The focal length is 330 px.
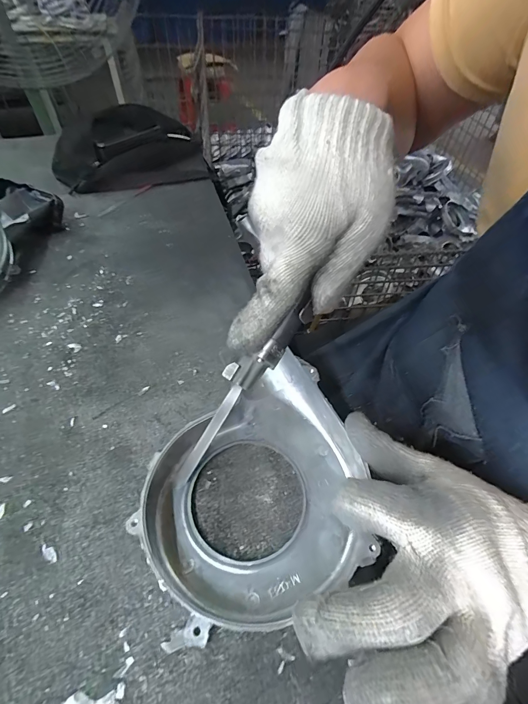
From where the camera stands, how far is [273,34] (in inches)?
55.74

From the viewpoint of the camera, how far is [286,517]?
0.783ft

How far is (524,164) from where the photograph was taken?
221 millimetres

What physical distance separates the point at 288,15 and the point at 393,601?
2142 mm

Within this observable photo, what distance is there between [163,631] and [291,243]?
0.801 ft

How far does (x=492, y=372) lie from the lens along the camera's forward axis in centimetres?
28.4

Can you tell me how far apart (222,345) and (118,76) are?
1.861m

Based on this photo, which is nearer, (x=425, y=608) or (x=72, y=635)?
(x=425, y=608)

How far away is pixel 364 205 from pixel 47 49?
2.836m

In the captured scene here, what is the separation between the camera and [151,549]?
0.197 meters

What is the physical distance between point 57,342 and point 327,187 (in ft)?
0.988

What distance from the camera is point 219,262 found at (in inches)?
17.51

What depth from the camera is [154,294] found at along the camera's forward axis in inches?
15.52

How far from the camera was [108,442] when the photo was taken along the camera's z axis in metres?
0.270

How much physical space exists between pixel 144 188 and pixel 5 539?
0.530m

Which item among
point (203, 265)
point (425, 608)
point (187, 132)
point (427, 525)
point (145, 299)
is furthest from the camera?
point (187, 132)

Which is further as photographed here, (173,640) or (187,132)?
(187,132)

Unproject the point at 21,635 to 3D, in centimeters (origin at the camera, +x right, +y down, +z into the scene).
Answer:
(-14.0, 16.4, 19.2)

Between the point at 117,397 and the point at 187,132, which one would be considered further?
the point at 187,132

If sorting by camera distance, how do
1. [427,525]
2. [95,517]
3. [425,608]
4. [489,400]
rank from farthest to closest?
[489,400] > [95,517] > [427,525] > [425,608]

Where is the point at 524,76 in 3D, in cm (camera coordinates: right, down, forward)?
(16.9, -17.9, 21.5)

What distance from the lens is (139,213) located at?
507 mm

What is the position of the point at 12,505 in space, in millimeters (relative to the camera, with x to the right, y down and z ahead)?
(-181, 110, 238)
